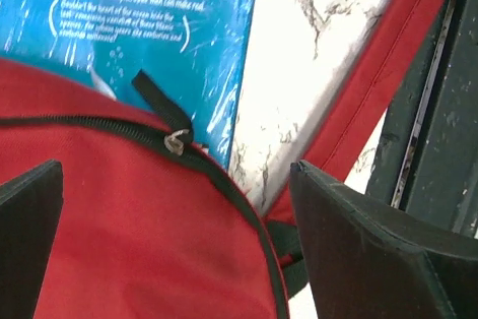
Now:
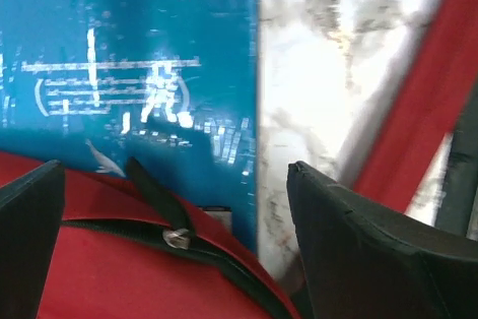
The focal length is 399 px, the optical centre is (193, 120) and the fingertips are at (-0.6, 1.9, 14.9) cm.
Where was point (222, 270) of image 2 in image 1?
[210, 177]
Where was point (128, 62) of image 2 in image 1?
out of view
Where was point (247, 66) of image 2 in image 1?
[242, 18]
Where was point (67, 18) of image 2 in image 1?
out of view
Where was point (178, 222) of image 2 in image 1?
[178, 124]
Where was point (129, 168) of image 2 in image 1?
[136, 80]
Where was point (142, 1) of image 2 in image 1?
out of view
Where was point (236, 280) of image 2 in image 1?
[223, 186]
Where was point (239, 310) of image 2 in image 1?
[219, 216]
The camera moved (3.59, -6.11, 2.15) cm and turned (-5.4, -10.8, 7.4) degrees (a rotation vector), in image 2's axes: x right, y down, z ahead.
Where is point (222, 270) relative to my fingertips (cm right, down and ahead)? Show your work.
Same point in image 1: (210, 177)
Lens distortion: small
Corrected for the turn = (210, 177) rotated by (5.4, 10.8, -7.4) degrees = (291, 132)
Disparity in y = 132 - 270 = -138 px
Pixels from centre = 132 - 120 = 12 px
Depth = (focal length × move down - pixels from centre × move ahead) / disparity = (399 × (-6.11) - 12 × 2.15) / (-138) = (-2437.89 - 25.8) / (-138) = -2463.69 / (-138) = 17.9 cm
Right of the camera = (x - centre x) × depth / focal length = (222 - 193) × 17.9 / 399 = 1.3 cm
Down from the camera = (y - centre y) × depth / focal length = (270 - 120) × 17.9 / 399 = 6.7 cm
From the fingertips = (right, down, depth) - fingertips = (1.3, 6.7, 17.9) - (-0.6, 1.9, 14.9) = (1.9, 4.8, 3.0) cm
If I closed now, would that point be between the fingertips? no
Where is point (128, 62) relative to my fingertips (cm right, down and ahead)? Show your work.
Same point in image 1: out of view, so can't triangulate
Depth ≈ 20.2 cm
Right of the camera = (x - centre x) × depth / focal length = (128 - 193) × 20.2 / 399 = -3.3 cm
Down from the camera = (y - centre y) × depth / focal length = (62 - 120) × 20.2 / 399 = -2.9 cm
From the fingertips = (right, down, depth) - fingertips = (-3.3, -2.9, 20.2) - (-0.6, 1.9, 14.9) = (-2.7, -4.8, 5.3) cm
If I closed now, would that point be between the fingertips? no
